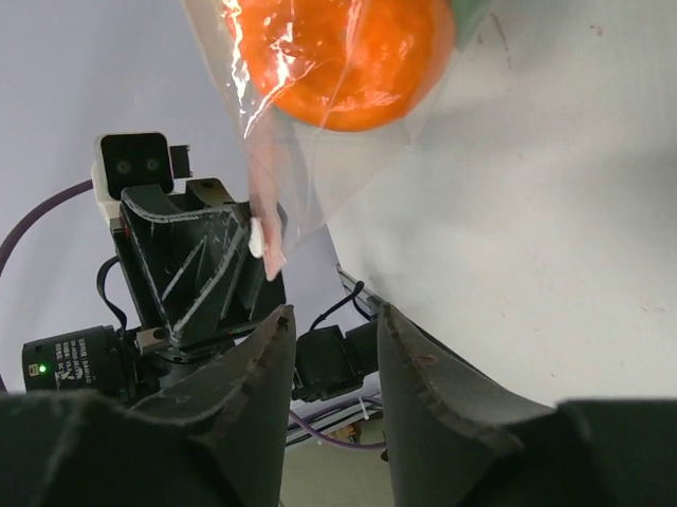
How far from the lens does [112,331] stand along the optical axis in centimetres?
29.9

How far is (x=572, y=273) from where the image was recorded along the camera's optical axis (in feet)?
0.721

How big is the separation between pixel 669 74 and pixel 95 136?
2.667ft

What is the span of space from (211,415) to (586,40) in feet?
0.590

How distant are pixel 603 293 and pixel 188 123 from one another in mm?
740

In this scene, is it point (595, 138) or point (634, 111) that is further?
point (595, 138)

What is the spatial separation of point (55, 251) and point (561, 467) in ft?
2.939

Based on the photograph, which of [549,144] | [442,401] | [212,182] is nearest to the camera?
[442,401]

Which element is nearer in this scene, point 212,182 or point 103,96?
point 212,182

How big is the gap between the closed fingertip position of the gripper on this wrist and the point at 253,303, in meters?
0.098

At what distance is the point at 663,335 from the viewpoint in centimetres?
18.0

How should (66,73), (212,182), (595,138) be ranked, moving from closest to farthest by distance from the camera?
1. (595,138)
2. (212,182)
3. (66,73)

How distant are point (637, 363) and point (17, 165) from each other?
871mm

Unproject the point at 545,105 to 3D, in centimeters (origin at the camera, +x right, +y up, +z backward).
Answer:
(9.0, 6.4, -19.7)

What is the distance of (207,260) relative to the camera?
0.222 metres

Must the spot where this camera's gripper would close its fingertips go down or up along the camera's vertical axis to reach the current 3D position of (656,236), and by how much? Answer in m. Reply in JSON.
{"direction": "up", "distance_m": 0.026}

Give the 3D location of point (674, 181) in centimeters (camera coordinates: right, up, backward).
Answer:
(11.3, 2.4, -15.2)

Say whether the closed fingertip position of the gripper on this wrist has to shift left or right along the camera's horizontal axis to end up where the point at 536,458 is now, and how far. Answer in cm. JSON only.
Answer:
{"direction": "right", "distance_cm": 1.7}

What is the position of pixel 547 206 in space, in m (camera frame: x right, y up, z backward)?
(0.101, 0.023, -0.221)

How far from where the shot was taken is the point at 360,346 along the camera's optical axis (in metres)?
0.605

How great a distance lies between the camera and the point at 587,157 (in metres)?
0.185

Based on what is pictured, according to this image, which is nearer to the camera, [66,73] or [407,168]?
[407,168]

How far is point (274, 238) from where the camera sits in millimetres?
187

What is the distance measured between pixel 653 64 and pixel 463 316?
25.1 cm

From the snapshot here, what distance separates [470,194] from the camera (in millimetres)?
289

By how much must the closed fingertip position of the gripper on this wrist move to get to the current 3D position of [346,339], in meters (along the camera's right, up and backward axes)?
(0.011, -0.096, -0.459)

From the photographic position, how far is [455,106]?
10.49 inches
